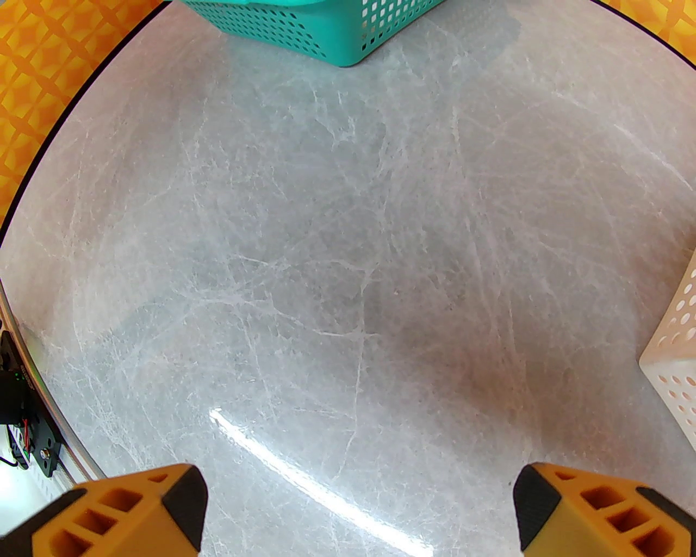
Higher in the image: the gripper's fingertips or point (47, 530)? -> The gripper's fingertips are higher in the image.
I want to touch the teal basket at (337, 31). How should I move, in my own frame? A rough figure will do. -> Getting the fingertips onto the teal basket requires moving 1 cm left, 16 cm up and 20 cm forward.
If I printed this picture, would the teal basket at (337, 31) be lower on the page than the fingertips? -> No.
